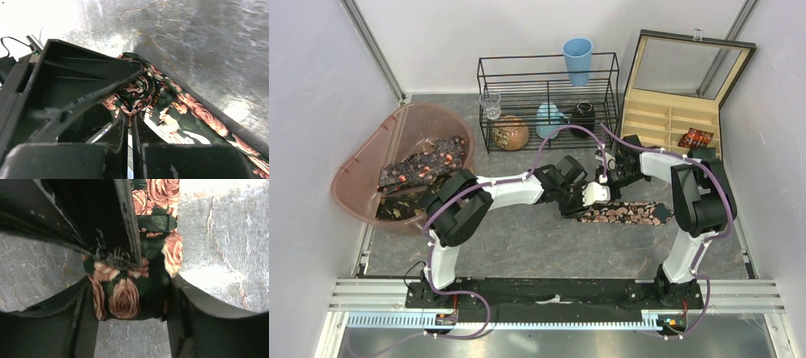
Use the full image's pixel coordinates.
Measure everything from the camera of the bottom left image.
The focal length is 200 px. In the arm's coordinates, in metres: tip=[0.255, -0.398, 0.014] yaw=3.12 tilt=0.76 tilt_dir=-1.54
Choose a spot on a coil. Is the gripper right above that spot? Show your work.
Coil: pixel (123, 303)
Spot straight below the gripper: (133, 270)
Error right in the picture ≈ -0.003 m
Error up in the picture ≈ -0.009 m
Picture right, in the arm's axes = (cos(yaw), sin(yaw)) = (cos(3.12), sin(3.12)) = (-1.000, 0.022)
Picture up, in the arm's axes = (-sin(yaw), cos(yaw)) = (-0.022, -1.000)
Move = error right * picture right + error up * picture up = -0.003 * (-1.000, 0.022) + (-0.009) * (-0.022, -1.000) = (0.003, 0.009) m
Target = tip + move = (0.255, -0.398) + (0.003, 0.009) = (0.258, -0.389) m
Length of the move = sqrt(0.003^2 + 0.009^2) = 0.009 m
Lined up (within 0.02 m)? 0.009 < 0.02, so yes
